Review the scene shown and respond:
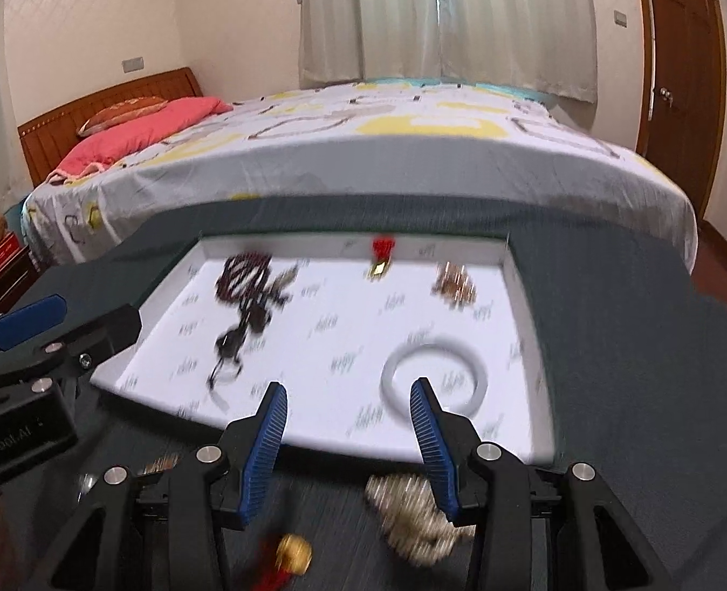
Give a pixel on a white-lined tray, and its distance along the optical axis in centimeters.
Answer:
(517, 294), 24.2 centimeters

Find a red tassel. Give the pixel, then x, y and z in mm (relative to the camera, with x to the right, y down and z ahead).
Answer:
(291, 556), at (-34, 127, 121)

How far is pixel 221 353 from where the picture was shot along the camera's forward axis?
0.233m

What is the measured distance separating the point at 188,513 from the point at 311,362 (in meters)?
0.177

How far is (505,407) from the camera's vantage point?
0.610 feet

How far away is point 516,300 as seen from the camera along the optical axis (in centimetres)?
24.2

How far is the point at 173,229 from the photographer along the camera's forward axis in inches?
18.42

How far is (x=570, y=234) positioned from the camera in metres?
0.364

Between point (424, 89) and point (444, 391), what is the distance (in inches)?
56.12

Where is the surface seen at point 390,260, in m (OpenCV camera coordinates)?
(0.025, -0.032, 0.305)

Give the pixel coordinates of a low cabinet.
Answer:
(10, 280)

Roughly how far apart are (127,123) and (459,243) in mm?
1419

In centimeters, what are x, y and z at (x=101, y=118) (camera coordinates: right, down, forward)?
(-110.6, -78.1, 93.0)

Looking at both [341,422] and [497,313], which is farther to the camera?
[497,313]

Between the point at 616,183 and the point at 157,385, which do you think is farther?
the point at 616,183

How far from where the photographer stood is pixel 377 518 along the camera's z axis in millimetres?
144

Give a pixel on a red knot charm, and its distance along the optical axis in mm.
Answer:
(383, 254), 300 mm

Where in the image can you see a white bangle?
[434, 378]

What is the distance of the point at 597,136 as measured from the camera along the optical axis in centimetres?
139.8

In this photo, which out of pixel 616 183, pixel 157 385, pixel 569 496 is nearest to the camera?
pixel 569 496

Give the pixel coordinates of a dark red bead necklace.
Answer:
(242,278)

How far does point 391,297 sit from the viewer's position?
274 millimetres

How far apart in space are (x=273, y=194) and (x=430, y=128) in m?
0.287
